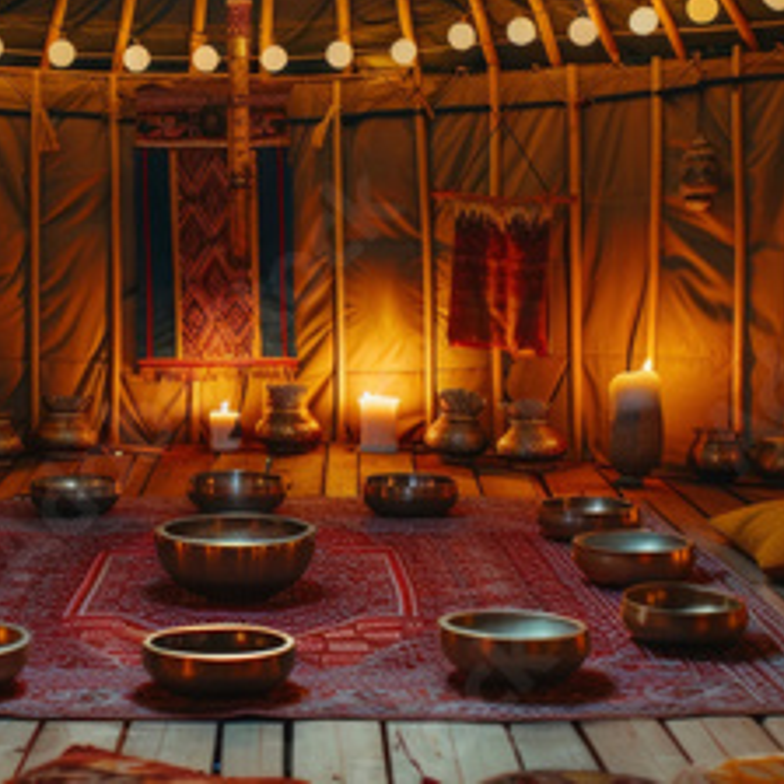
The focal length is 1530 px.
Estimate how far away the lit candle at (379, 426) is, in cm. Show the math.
Edge pixels: (379, 393), (379, 453)
Actual span: about 24.9 cm
Span in the image = 453 - 393 = 60 px
Distance = focal length * actual span / span in the image = 1530 * 24.9 / 60 = 635.0 cm
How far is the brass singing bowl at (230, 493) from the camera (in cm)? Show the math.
Edge pixels: (188, 491), (285, 492)
Actual span: about 29.4 cm
Span in the image = sqrt((285 - 188)^2 + (492 - 491)^2) = 97 px
Distance = focal length * actual span / span in the image = 1530 * 29.4 / 97 = 463.7 cm
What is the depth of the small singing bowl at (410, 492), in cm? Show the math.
Edge pixels: (362, 495), (458, 495)
Actual span: about 30.2 cm
Span in the image = 458 - 362 = 96 px
Distance = focal length * actual span / span in the image = 1530 * 30.2 / 96 = 481.3 cm
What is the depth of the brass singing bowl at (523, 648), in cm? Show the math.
Edge pixels: (440, 645), (590, 645)
Actual span: about 28.5 cm
Span in the image = 590 - 440 = 150 px
Distance = focal length * actual span / span in the image = 1530 * 28.5 / 150 = 290.7 cm
